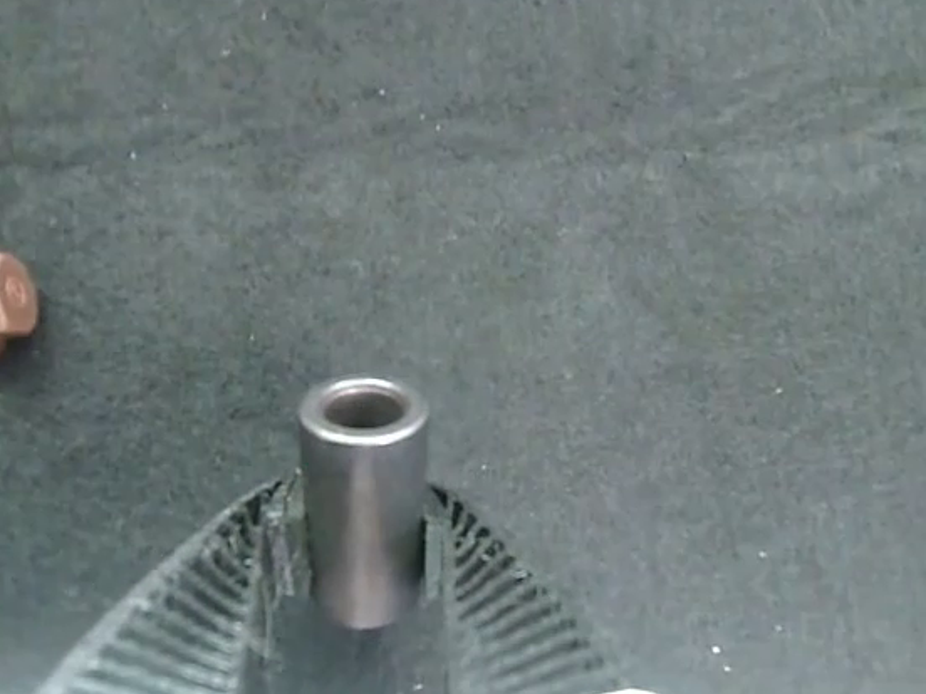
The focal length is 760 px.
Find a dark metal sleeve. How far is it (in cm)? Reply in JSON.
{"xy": [364, 458], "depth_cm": 10.7}
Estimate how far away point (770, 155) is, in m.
0.159
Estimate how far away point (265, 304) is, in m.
0.151
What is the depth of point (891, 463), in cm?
15.1
